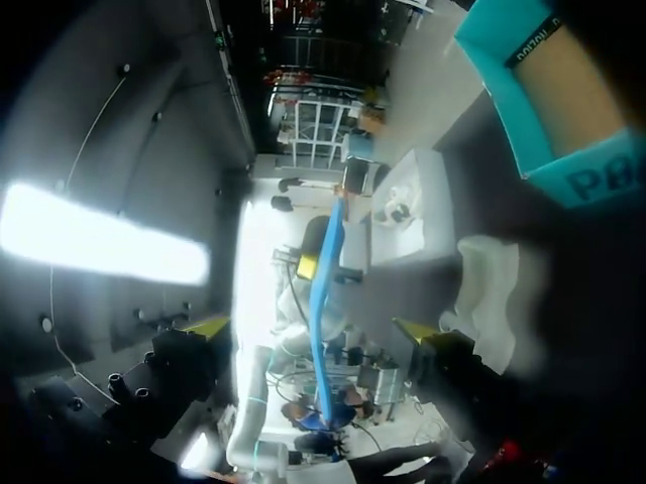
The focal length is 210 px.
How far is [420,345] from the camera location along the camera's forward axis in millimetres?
73

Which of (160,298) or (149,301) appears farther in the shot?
(160,298)

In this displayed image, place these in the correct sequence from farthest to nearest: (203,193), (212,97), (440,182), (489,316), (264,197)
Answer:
(264,197)
(203,193)
(212,97)
(440,182)
(489,316)

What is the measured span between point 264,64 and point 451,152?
181.80 inches

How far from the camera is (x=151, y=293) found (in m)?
2.244

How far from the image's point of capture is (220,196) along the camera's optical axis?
436.0cm

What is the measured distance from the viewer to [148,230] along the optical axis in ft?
7.138

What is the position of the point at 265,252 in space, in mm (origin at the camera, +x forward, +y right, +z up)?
(4648, -1122, -213)

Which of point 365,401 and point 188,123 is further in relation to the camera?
point 188,123

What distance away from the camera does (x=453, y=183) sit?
449mm

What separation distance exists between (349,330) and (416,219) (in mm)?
3069

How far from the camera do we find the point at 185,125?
2.461 metres

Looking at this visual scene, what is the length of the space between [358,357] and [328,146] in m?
4.339

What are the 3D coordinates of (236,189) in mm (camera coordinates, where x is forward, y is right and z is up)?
(4956, -1994, 1350)

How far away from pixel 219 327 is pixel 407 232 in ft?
2.389

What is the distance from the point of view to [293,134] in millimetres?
3868

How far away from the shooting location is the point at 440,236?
1.452ft

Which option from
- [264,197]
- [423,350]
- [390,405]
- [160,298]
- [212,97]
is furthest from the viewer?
[264,197]

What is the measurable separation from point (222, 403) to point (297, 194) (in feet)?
17.823

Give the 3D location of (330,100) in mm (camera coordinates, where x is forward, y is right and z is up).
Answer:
(2764, 218, 2209)

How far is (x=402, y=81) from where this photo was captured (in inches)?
81.25

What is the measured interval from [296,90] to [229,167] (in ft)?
8.889
